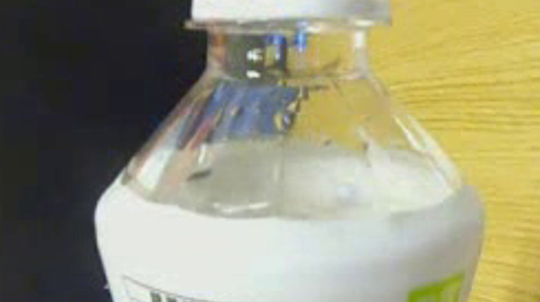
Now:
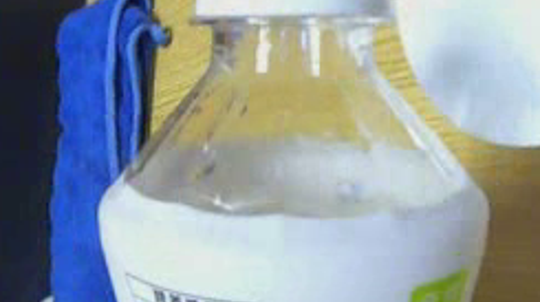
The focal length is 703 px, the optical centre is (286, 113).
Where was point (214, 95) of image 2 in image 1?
moved
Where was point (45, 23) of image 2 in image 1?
hidden
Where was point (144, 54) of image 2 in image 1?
hidden
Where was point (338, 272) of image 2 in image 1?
moved
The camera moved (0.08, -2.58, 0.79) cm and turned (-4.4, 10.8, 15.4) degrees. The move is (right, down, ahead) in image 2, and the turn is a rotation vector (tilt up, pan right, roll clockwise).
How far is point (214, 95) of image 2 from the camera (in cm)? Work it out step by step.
Match in image 1: it moved, so can't triangulate
Depth by eye ≈ 10.2 cm
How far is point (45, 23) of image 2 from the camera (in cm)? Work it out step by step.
Match in image 1: hidden, so can't triangulate
Depth by eye ≈ 59.3 cm
